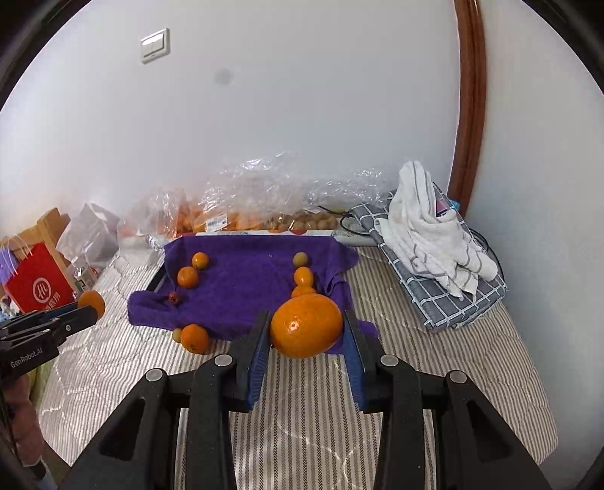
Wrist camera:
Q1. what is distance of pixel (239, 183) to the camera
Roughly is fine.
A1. 513 millimetres

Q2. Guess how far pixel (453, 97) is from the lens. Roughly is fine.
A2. 421 millimetres

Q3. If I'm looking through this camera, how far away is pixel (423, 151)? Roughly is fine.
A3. 517 millimetres

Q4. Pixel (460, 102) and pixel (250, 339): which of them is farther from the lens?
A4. pixel (460, 102)

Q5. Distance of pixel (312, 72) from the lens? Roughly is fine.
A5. 415 millimetres

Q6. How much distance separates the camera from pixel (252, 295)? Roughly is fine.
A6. 368 millimetres

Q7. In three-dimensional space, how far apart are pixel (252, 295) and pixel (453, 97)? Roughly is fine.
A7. 668 millimetres

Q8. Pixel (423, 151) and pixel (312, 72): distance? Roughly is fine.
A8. 339 millimetres

